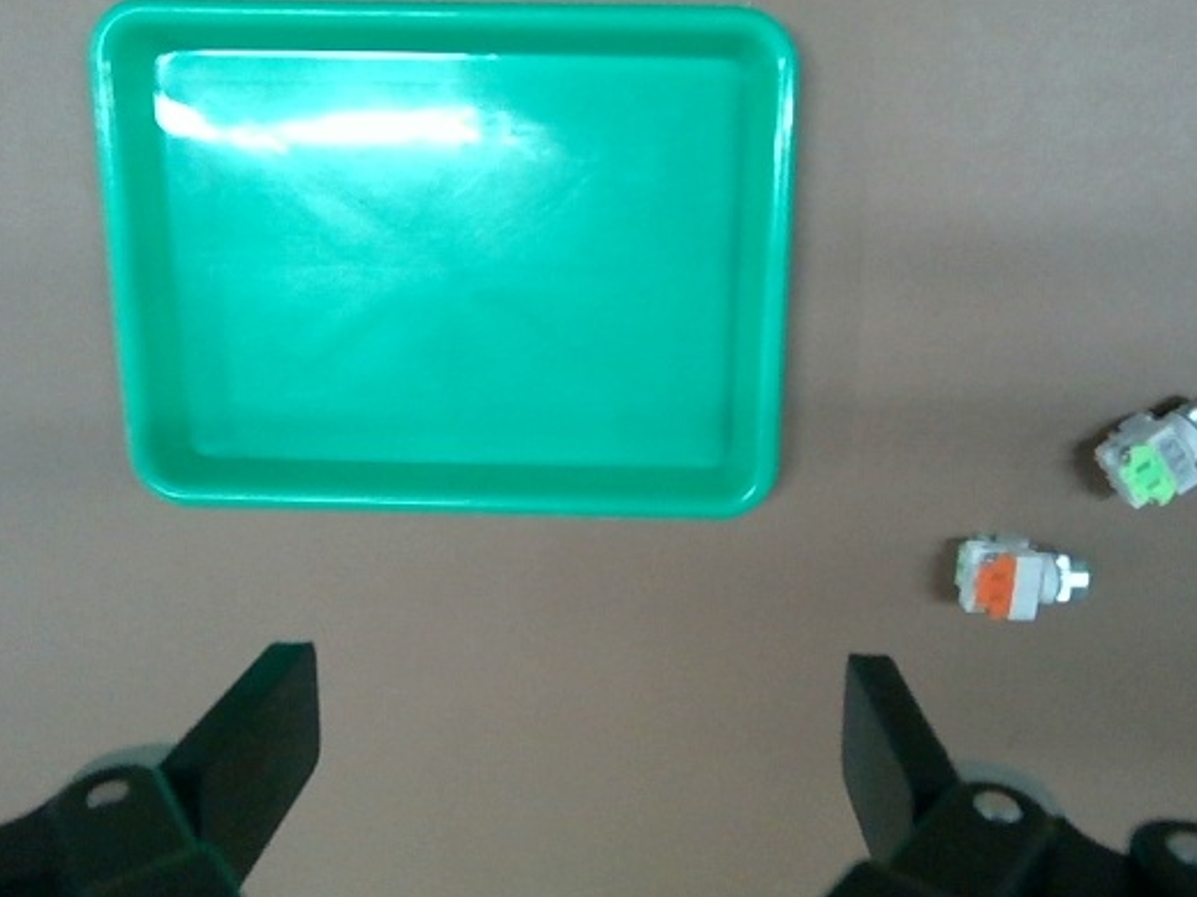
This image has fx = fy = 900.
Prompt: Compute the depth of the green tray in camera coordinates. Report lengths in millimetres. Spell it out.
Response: Four hundred sixty-four millimetres

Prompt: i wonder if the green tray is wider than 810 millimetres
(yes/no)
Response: No

